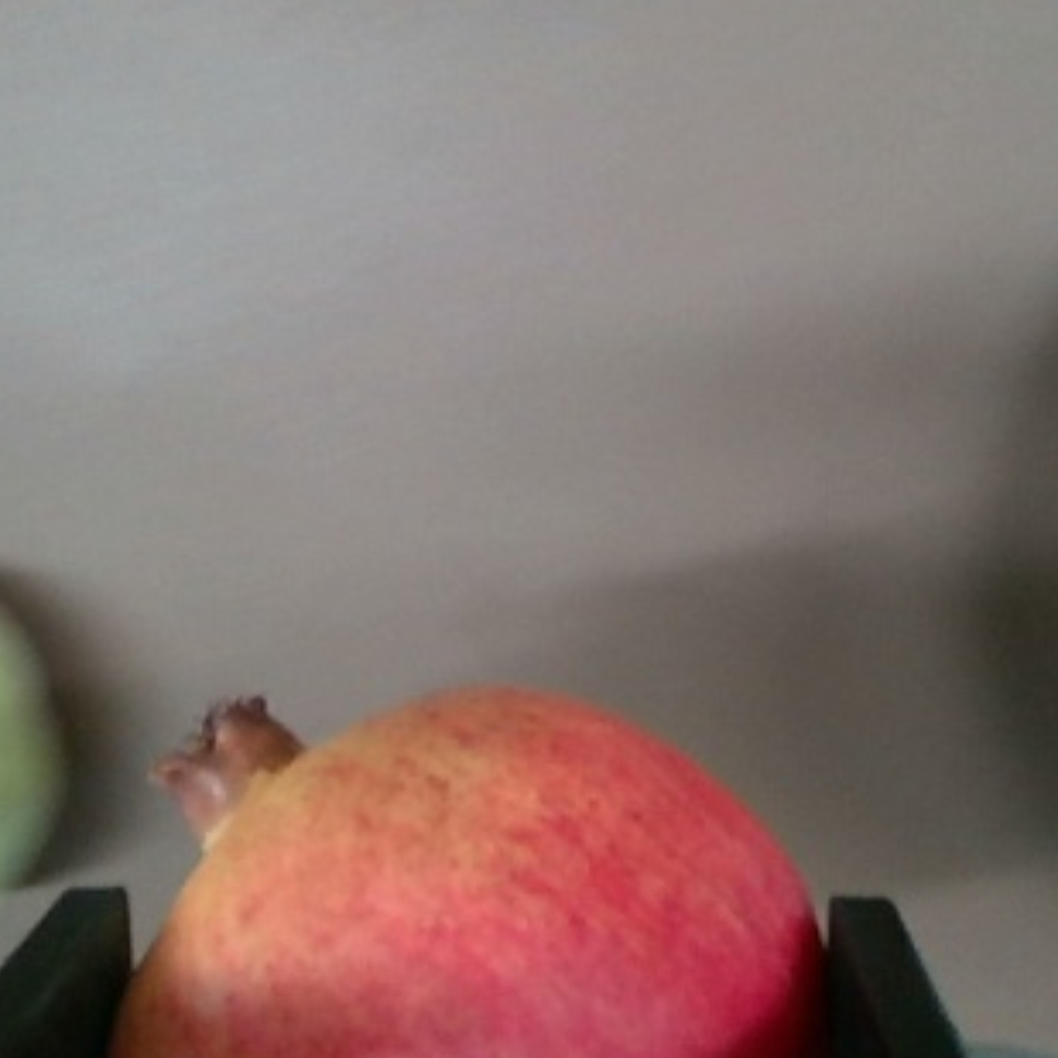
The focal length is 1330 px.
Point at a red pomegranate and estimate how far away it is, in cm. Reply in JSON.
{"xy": [474, 998], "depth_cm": 12.0}
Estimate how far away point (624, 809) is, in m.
0.136
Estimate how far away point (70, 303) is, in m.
0.290
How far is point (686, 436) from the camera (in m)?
0.284
